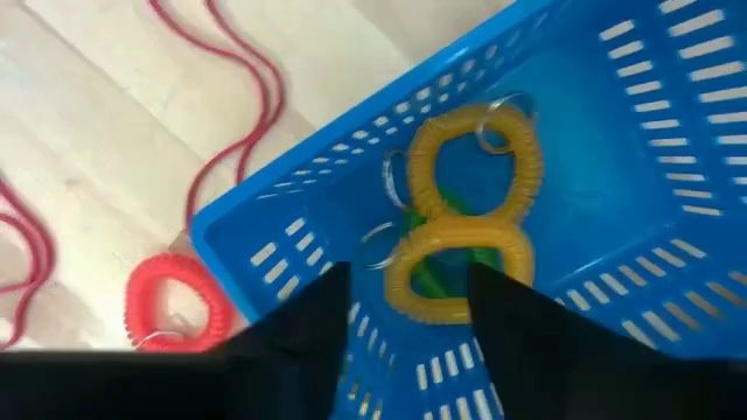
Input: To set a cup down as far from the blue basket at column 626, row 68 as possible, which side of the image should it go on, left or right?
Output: Left.
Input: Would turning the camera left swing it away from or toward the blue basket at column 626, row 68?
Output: Away from.
